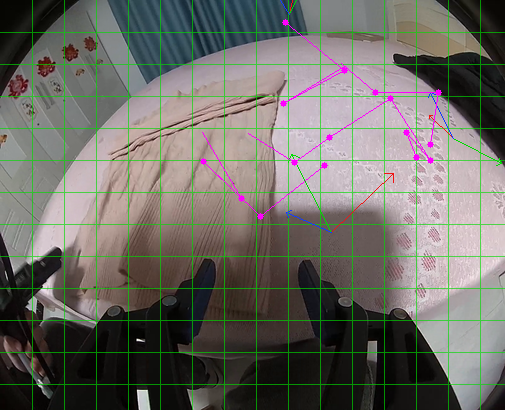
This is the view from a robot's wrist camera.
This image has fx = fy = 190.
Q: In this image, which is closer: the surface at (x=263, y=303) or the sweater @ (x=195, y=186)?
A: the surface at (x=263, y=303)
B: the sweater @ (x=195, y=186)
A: A
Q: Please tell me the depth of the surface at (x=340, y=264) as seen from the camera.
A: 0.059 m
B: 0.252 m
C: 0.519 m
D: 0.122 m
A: D
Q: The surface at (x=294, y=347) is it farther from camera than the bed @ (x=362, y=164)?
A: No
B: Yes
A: A
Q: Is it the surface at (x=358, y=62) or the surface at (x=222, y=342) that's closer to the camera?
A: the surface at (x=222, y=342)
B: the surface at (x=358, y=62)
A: A
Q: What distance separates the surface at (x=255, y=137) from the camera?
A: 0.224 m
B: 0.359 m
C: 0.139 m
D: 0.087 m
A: A
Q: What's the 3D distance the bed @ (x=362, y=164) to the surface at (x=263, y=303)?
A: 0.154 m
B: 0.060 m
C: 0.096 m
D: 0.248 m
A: A
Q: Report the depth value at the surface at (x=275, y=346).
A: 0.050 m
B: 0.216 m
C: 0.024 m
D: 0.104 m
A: D
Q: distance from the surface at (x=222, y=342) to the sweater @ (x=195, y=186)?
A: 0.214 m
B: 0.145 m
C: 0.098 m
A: B
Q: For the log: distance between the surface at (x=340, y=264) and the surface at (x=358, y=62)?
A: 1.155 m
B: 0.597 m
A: B
